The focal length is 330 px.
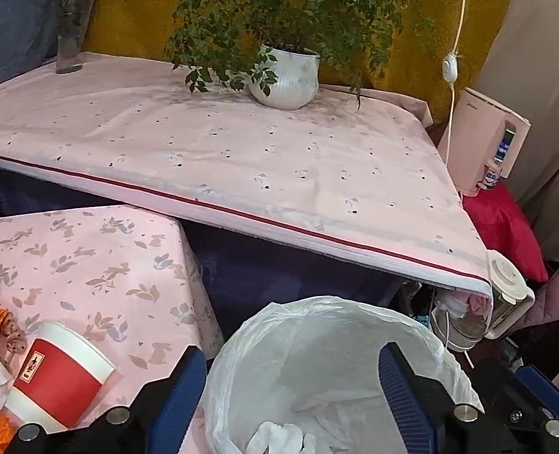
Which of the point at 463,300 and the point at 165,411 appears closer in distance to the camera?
the point at 165,411

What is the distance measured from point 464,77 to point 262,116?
0.554 meters

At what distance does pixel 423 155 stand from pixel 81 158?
25.44 inches

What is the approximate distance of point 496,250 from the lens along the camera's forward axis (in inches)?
27.18

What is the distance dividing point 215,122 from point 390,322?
1.529ft

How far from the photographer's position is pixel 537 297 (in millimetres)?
660

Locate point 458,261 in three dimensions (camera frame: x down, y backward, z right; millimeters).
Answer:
(40, -387, 233)

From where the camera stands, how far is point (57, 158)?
1.344 ft

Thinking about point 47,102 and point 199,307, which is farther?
point 47,102

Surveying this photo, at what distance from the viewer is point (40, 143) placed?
428 mm

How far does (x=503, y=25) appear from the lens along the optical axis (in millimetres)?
580

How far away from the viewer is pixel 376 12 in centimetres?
57.7

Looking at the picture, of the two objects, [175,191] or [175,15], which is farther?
[175,15]

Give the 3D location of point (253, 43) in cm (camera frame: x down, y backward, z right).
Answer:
(-43.1, -69.1, -6.2)

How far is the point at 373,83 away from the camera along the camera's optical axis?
870 millimetres

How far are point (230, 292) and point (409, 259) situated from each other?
16.65 inches

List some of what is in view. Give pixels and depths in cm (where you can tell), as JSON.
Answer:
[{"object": "red-and-white paper cup", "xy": [60, 380], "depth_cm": 18.5}, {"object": "pink tablecloth", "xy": [117, 256], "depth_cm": 34.1}, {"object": "white-lined bin", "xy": [236, 429]}]

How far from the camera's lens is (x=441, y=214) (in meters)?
0.487
